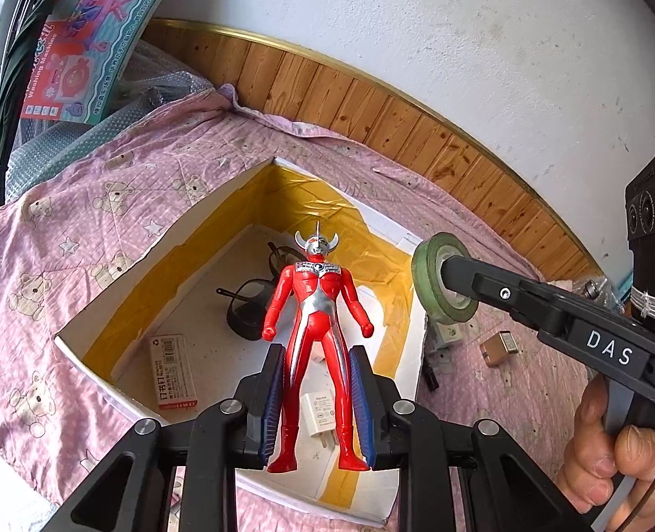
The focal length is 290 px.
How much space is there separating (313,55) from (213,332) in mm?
640

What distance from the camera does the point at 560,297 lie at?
3.18 inches

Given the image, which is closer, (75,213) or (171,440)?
(171,440)

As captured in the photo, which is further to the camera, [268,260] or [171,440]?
[268,260]

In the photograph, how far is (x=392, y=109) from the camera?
23.94 inches

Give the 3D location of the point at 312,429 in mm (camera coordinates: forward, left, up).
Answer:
(240, 13, -156)

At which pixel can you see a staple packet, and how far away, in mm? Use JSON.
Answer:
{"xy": [172, 372], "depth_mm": 217}

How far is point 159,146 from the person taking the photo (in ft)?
1.44

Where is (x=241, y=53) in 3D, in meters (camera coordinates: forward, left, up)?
(0.550, 0.209, 0.542)

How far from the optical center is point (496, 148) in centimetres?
61.2

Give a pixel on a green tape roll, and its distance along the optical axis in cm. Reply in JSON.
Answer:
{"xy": [428, 285], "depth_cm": 13.2}

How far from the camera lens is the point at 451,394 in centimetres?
35.0

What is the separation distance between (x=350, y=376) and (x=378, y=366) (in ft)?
0.61

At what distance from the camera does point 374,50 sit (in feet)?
1.71

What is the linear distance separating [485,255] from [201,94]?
822mm

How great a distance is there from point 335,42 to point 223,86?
1.001 ft

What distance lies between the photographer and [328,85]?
0.59 m

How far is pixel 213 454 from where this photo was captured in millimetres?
55

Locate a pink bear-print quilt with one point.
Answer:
[61,224]

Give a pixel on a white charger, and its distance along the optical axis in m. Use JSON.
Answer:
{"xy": [321, 409], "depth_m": 0.250}

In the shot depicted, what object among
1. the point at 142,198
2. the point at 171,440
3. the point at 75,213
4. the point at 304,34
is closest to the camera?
the point at 171,440
